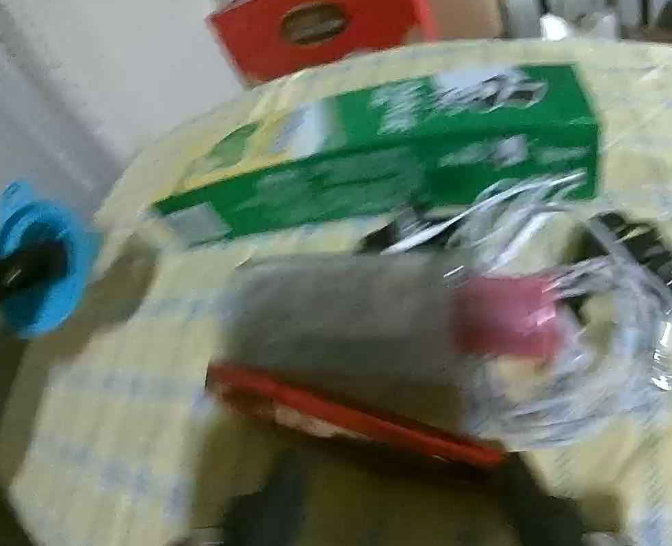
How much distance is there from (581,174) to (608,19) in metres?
0.558

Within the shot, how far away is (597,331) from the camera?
0.384 ft

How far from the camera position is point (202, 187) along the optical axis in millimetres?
200

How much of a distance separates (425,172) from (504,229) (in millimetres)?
39

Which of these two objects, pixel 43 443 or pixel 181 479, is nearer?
pixel 181 479

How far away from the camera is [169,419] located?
17.4 cm

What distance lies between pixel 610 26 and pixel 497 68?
0.508 meters

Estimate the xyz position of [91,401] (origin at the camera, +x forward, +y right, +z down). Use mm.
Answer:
(210, -147, 67)

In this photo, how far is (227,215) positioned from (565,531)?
19.7 centimetres

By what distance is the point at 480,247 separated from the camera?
15.5cm

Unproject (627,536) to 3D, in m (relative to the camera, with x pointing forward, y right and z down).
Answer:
(0.078, 0.079, 0.070)

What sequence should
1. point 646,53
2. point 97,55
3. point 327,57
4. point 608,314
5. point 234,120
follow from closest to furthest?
point 608,314, point 646,53, point 234,120, point 97,55, point 327,57

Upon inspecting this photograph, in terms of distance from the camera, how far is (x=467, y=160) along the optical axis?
15.3cm

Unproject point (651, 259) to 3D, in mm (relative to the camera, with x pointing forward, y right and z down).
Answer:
(120, 111, -10)

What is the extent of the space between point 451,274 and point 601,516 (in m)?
0.084

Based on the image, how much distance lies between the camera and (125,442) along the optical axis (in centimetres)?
17.8

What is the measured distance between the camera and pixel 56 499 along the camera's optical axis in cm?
17.9

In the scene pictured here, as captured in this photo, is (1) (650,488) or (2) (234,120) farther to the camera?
(2) (234,120)

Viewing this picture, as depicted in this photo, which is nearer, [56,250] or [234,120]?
[56,250]

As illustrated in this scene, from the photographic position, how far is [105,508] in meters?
0.160

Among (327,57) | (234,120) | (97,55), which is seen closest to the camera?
(234,120)

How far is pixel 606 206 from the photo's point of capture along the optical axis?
14.9cm
